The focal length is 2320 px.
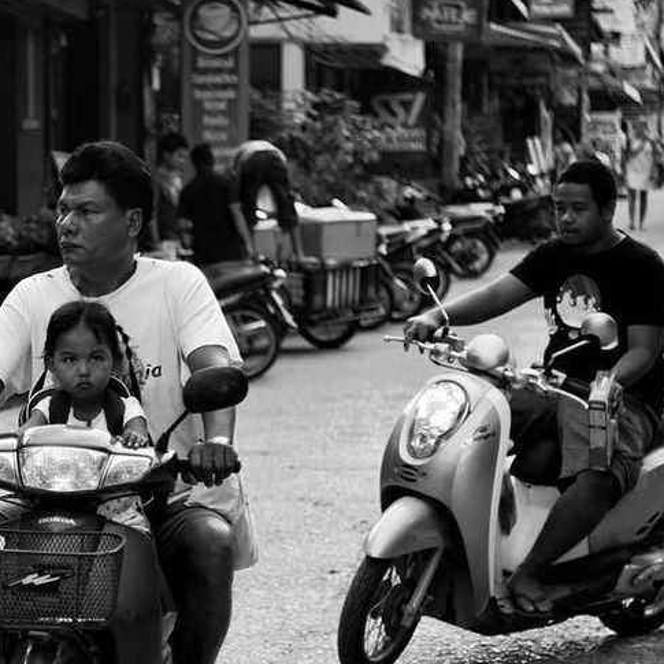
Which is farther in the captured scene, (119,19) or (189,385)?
(119,19)

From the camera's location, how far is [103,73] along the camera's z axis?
78.5ft

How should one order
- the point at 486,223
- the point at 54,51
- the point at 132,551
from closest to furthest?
the point at 132,551 < the point at 54,51 < the point at 486,223

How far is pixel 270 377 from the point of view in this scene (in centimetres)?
1823

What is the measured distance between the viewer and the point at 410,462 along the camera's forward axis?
7712 mm

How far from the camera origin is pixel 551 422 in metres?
8.11

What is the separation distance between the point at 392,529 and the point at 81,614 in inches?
107

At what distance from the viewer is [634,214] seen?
135 feet

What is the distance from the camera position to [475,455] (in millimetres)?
7709

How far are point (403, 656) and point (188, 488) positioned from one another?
2.75m

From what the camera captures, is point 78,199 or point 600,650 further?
point 600,650

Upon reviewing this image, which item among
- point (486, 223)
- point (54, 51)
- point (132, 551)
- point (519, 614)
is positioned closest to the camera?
point (132, 551)

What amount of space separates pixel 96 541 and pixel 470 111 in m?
46.6

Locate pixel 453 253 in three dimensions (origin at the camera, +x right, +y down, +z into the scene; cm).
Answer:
(145, -93, 2754)

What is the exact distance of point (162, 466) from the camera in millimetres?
5045

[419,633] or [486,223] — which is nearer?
[419,633]

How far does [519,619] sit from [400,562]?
1.77 feet

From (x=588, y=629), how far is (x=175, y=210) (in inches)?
553

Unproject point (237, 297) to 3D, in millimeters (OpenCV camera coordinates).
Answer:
(-739, -267, 18117)

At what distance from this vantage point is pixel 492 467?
774 cm

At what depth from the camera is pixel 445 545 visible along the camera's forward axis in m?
7.65

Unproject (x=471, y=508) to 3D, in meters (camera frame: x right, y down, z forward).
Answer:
(0.46, 0.58, 7.66)

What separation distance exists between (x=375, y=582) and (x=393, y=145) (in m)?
26.6
